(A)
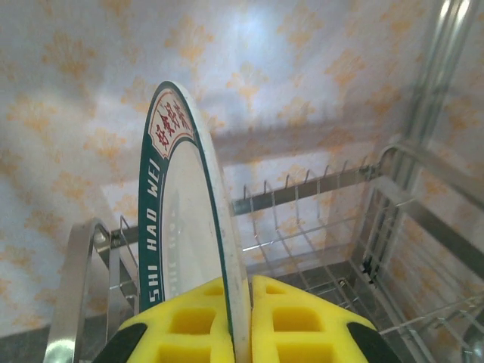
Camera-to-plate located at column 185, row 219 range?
Around 16.8cm.
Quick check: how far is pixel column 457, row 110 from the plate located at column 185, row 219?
My estimate is 44.7cm.
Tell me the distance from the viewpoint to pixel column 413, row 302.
Depth: 61.0cm.
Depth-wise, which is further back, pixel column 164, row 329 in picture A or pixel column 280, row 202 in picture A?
I'd go with pixel column 280, row 202 in picture A.
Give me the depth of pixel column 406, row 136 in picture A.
The depth is 49.5cm.
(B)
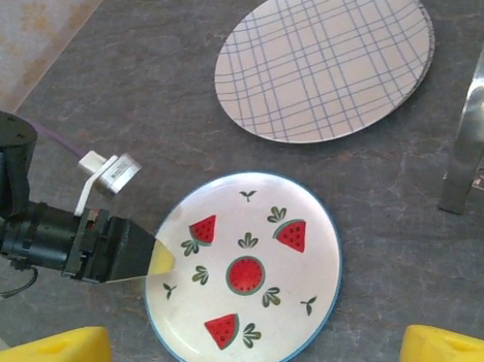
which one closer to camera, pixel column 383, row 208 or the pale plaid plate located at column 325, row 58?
That's pixel column 383, row 208.
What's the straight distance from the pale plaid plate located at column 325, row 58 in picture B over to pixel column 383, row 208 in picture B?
My estimate is 20.0cm.
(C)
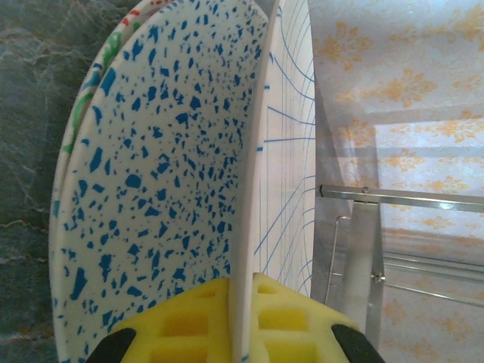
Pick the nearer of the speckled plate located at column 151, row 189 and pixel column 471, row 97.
The speckled plate located at column 151, row 189 sits closer.
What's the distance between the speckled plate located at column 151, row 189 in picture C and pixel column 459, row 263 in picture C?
Straight line: 82.2cm.
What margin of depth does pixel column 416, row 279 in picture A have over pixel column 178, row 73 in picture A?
Depth difference is 21.0cm.
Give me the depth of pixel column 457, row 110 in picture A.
About 42.7cm.
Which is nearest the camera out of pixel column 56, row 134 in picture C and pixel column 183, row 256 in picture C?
Closer: pixel column 56, row 134 in picture C
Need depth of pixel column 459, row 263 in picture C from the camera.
Looks like 69.5cm.
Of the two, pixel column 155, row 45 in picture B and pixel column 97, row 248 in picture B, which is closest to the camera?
Pretty sure it's pixel column 97, row 248 in picture B.
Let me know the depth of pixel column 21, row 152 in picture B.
Somewhere near 31.9cm.
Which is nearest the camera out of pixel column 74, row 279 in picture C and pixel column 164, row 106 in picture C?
Pixel column 74, row 279 in picture C sits closer.
